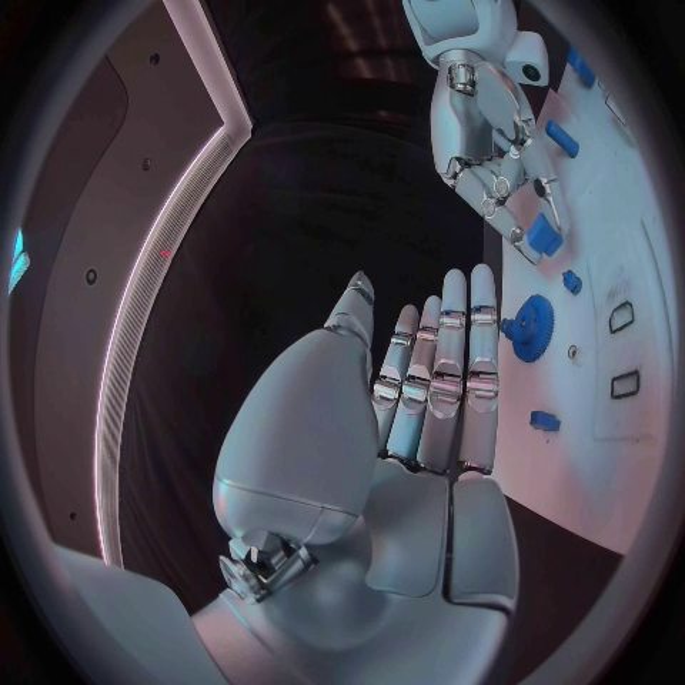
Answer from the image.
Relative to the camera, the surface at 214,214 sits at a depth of 81.7 centimetres.
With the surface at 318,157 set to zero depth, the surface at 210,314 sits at -15.0 centimetres.
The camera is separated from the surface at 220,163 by 90.1 centimetres.
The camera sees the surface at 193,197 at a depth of 84.8 centimetres.
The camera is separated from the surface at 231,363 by 63.7 centimetres.
